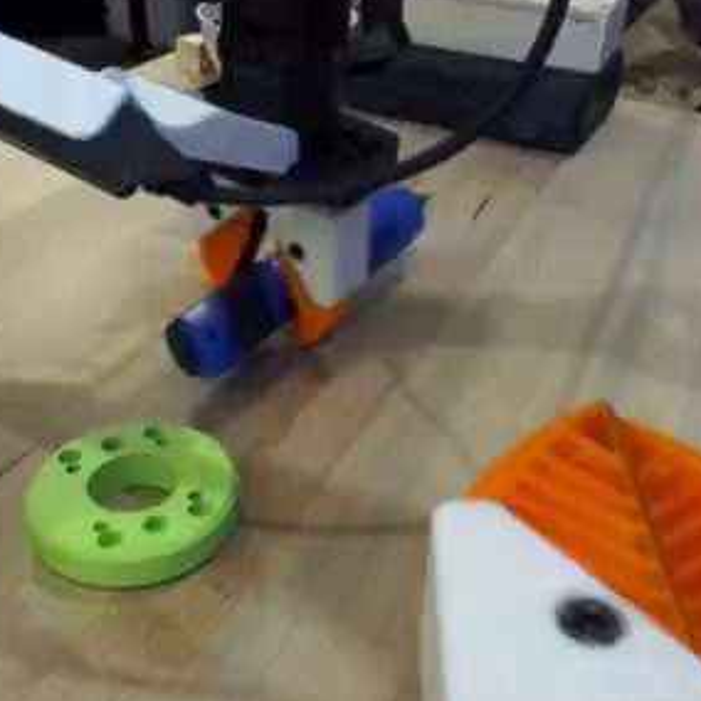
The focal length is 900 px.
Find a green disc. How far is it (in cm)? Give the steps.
Position in the image: (132, 499)
Edges: (25, 504), (235, 504)
Apparent size = 235 - 25 = 210 px
True size: about 8.6 cm
Depth = focal length * true size / apparent size = 900 * 8.6 / 210 = 36.9 cm
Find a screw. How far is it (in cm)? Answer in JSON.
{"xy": [586, 618], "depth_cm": 11.3}
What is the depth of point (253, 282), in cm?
47.4
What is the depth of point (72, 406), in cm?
46.0
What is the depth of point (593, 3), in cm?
77.1
